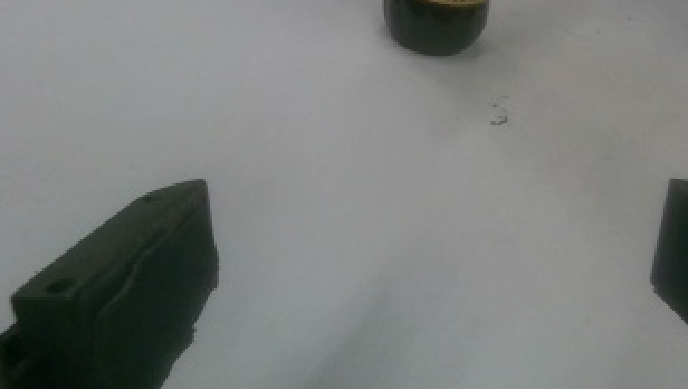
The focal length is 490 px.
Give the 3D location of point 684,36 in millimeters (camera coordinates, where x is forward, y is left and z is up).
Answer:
(346, -264, 122)

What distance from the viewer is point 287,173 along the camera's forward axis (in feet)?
0.716

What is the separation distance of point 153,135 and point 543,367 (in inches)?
7.45

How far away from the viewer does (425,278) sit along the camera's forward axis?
0.612 feet

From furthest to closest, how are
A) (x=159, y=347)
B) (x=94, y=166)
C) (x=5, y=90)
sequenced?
(x=5, y=90), (x=94, y=166), (x=159, y=347)

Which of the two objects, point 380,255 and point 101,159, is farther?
point 101,159

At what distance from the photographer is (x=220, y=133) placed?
0.232 metres

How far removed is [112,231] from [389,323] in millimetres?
117

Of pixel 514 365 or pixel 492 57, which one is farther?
pixel 492 57

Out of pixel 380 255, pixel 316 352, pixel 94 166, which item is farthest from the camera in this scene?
pixel 94 166

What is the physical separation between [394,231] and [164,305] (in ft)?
0.436

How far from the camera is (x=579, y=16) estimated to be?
0.350 meters

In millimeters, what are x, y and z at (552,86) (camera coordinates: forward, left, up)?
(282, -127, 66)

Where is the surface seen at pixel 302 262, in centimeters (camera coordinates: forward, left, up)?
(18.8, 1.5, -2.6)

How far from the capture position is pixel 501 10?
1.129 feet

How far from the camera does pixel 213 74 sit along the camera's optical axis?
10.30 inches

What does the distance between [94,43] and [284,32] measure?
104 mm

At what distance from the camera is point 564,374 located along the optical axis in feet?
0.539

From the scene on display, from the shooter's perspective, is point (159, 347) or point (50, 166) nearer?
point (159, 347)

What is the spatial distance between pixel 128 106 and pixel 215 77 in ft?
0.149

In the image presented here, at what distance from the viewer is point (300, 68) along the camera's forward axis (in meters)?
0.273

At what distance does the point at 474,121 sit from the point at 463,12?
66 millimetres

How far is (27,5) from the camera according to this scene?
28.9 centimetres
